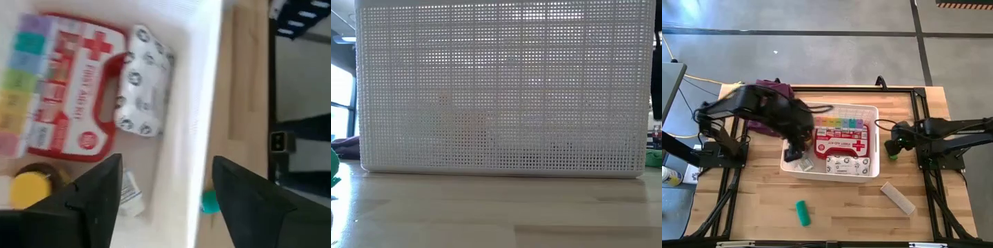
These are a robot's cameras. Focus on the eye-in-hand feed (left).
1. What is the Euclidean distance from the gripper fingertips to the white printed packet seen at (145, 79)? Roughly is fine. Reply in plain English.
The gap from the gripper tips to the white printed packet seen at (145, 79) is around 12 inches.
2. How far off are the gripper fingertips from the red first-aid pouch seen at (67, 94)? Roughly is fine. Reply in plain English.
The red first-aid pouch seen at (67, 94) is located 12 inches from the end effector's fingertips.
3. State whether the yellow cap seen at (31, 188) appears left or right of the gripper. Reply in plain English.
Measured against the claw, the yellow cap seen at (31, 188) lies left.
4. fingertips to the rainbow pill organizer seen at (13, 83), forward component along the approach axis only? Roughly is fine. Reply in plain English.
Along where the gripper points, the separation between its tips and the rainbow pill organizer seen at (13, 83) is 9 inches.
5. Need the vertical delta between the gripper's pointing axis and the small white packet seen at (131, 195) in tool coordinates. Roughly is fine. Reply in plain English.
To line the gripper up with the small white packet seen at (131, 195) in its own frame, it must move 8 inches down.
